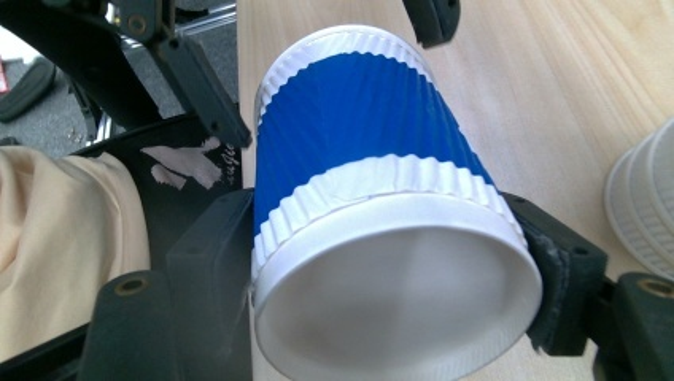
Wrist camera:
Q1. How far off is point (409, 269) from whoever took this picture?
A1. 5.9 centimeters.

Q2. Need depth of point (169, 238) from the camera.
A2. 30.4 centimeters.

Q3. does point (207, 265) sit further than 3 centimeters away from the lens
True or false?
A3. True.

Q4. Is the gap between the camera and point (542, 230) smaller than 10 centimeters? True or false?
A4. True.

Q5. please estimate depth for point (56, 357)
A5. 5.8 centimeters.

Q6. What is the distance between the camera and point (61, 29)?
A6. 32.4 centimeters.

